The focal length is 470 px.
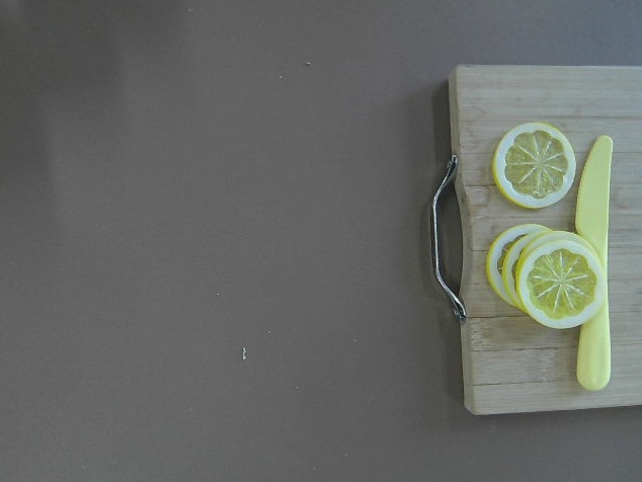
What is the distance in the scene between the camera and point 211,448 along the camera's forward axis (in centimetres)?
31.4

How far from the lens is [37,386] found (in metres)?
0.310

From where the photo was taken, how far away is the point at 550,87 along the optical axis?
329 millimetres

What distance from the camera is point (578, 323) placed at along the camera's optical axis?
30.2cm

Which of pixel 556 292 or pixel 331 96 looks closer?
pixel 556 292

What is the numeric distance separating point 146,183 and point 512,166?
0.250 meters

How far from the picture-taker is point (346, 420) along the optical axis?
321 mm

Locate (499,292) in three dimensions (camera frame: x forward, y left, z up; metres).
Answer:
(0.313, -0.119, -0.034)

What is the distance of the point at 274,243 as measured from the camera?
1.069 ft

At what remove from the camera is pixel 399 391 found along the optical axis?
1.063 feet

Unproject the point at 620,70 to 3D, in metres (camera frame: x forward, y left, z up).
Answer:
(0.335, -0.214, 0.122)

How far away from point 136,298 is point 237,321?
7.0 centimetres

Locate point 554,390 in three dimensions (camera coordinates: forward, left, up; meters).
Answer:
(0.315, -0.157, -0.100)

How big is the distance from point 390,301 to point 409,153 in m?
0.106

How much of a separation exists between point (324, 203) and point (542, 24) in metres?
0.210

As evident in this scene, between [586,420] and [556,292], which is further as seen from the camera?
[586,420]

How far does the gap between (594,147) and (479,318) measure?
0.475ft

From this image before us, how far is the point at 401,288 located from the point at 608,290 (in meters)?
0.141

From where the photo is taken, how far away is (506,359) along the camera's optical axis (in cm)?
31.4

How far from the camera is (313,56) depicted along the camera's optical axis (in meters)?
0.336
